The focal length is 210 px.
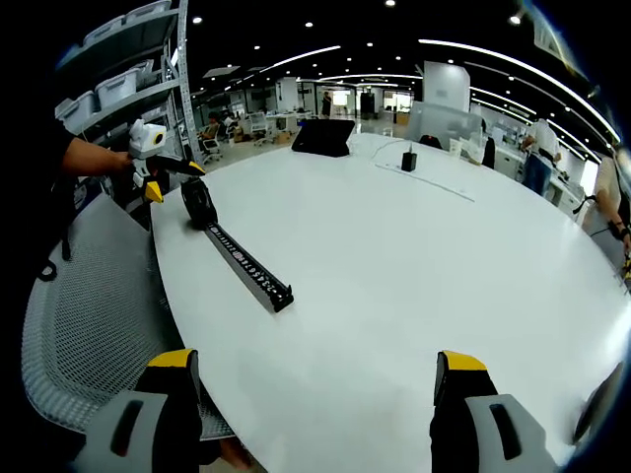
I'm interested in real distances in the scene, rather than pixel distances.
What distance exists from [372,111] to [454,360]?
6.17 m

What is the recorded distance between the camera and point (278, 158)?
622 mm

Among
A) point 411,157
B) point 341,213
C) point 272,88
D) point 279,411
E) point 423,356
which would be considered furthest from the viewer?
point 272,88

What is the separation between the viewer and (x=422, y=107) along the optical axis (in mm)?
925

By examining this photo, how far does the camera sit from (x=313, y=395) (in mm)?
135

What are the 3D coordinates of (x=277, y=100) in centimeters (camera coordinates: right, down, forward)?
(-108.1, -408.8, 452.3)

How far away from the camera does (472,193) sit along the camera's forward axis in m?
0.41

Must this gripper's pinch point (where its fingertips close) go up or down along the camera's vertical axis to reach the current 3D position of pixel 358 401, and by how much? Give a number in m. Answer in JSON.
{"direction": "down", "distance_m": 0.056}

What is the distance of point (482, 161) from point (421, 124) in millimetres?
442

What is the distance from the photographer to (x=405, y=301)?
0.20 meters

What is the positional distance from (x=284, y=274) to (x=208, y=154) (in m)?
3.98

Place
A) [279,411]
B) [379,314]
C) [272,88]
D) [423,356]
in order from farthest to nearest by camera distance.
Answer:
1. [272,88]
2. [379,314]
3. [423,356]
4. [279,411]

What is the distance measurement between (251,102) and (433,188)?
597.7 centimetres

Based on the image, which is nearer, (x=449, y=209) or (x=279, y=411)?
(x=279, y=411)

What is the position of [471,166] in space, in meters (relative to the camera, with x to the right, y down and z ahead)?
(0.616, -0.336, 0.613)

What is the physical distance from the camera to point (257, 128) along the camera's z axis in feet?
11.36

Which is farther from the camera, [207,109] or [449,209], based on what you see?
[207,109]

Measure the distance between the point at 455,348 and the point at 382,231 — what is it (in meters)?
0.19

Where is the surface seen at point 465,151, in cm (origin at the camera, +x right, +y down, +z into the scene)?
(68.5, -45.8, 70.1)

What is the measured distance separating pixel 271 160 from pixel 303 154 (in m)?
0.11

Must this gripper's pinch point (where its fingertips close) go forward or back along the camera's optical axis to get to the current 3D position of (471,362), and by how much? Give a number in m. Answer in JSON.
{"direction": "back", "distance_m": 0.051}

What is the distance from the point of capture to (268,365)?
0.16 meters

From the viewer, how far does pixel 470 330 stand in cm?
16.0

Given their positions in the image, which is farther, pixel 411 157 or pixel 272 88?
pixel 272 88

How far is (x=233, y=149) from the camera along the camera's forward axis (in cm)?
341.1

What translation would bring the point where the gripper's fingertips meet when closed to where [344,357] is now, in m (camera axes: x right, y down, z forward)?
(0.019, 0.029, 0.035)

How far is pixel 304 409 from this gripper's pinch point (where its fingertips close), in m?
0.06
